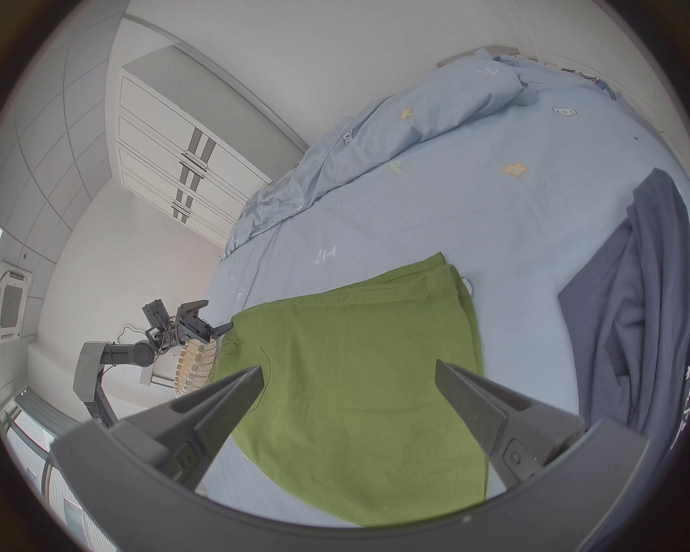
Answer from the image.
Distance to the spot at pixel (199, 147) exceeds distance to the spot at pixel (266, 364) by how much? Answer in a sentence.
The depth of the spot at pixel (199, 147) exceeds that of the spot at pixel (266, 364) by 61.2 cm.
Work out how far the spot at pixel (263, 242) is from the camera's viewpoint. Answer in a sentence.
The picture puts the spot at pixel (263, 242) at a depth of 65.2 cm.
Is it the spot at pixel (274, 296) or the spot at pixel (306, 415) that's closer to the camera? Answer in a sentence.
Between the spot at pixel (306, 415) and the spot at pixel (274, 296), the nearer to the camera turns out to be the spot at pixel (306, 415).
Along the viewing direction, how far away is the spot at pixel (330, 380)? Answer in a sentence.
Relative to the camera, the spot at pixel (330, 380) sits at a depth of 20.8 cm.
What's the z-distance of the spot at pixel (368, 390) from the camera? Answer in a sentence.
The spot at pixel (368, 390) sits 17.3 cm from the camera.
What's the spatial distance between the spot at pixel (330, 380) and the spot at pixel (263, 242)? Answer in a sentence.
Measured in 3D, the distance from the spot at pixel (330, 380) to the spot at pixel (263, 242) is 58.2 cm.
